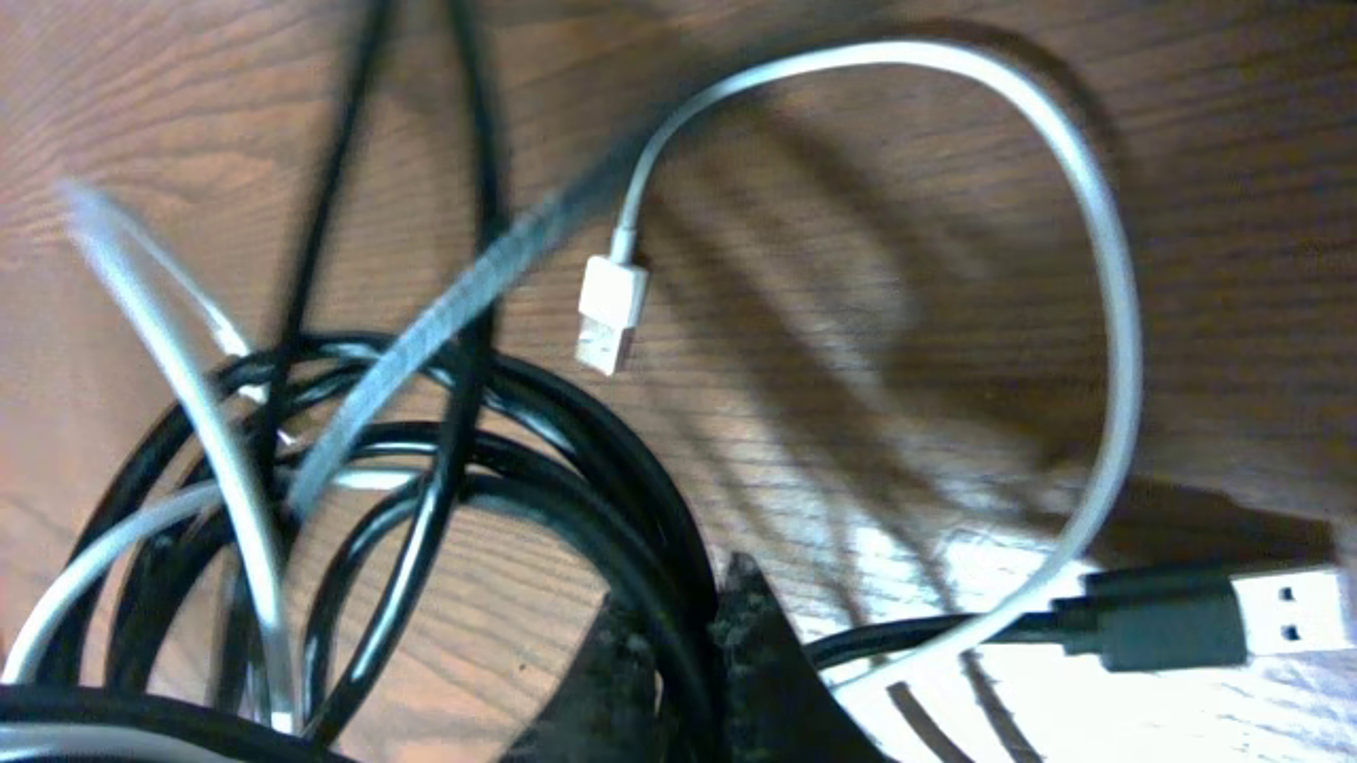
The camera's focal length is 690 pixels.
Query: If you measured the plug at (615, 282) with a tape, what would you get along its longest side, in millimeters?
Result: About 27 mm.
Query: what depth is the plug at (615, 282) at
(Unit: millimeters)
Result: About 159 mm.
